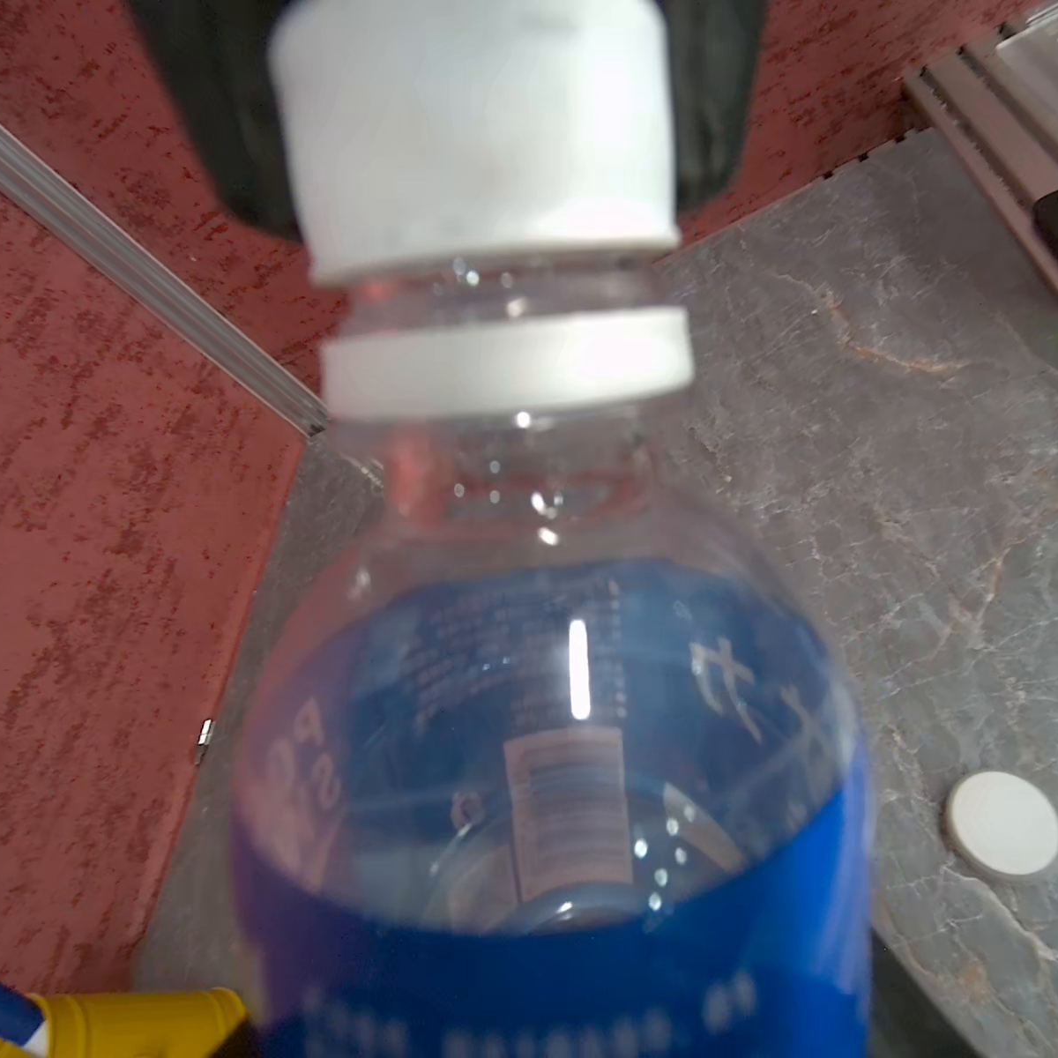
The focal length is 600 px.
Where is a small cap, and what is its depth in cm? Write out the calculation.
Location: (1003, 821)
Edges: (968, 859), (1039, 789)
Span in pixels = √((1039 − 968)² + (859 − 789)²) = 100 px
True span ≈ 4.0 cm
Distance from the camera = focal length × true span ÷ span in pixels = 600 × 4.0 ÷ 100 = 24.0 cm
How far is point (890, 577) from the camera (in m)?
0.324
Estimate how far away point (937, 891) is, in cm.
25.1
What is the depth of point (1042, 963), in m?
0.227
